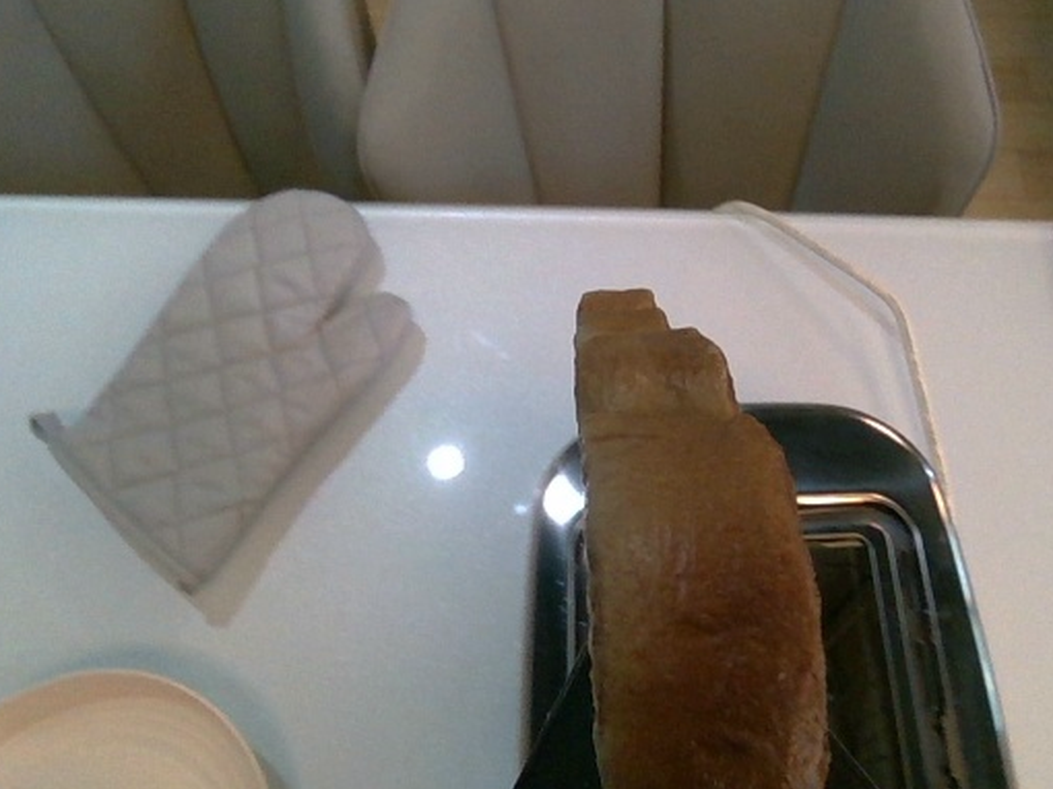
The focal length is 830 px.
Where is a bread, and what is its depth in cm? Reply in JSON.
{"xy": [711, 713], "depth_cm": 6.0}
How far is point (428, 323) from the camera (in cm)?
56.9
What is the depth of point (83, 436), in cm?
50.0
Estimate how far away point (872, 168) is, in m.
0.660
